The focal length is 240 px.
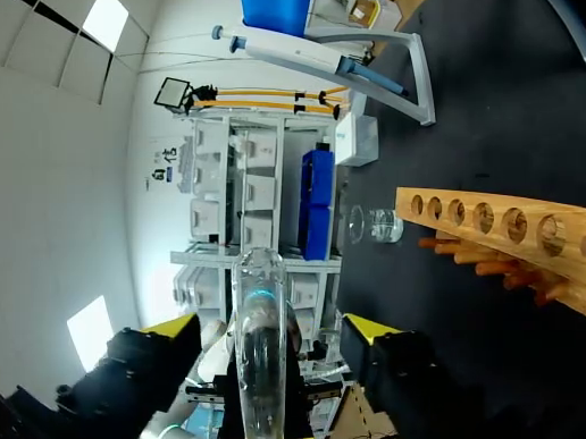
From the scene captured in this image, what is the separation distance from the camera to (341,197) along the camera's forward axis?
2.222 m

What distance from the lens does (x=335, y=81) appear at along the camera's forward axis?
28.0 cm

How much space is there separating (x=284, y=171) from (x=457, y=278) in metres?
2.171

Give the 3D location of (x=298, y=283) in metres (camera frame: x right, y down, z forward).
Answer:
(0.047, 0.527, 1.949)

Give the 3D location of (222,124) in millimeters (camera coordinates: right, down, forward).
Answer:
(-539, -752, 1710)

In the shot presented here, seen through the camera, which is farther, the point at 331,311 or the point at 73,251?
the point at 331,311

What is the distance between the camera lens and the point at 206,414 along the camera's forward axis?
2.444m

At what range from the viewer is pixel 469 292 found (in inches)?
8.38

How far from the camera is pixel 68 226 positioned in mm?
1321

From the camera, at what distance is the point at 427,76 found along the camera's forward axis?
0.274m

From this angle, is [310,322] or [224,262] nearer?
[224,262]

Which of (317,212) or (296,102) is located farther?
(296,102)

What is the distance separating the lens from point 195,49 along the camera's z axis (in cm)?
205.4

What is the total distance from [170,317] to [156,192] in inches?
58.38

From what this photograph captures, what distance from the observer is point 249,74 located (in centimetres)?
213.8

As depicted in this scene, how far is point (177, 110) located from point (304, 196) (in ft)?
4.432

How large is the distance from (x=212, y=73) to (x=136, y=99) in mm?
944

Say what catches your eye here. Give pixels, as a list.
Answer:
- glass beaker [375,226]
- test tube [257,364]
- rack [504,241]
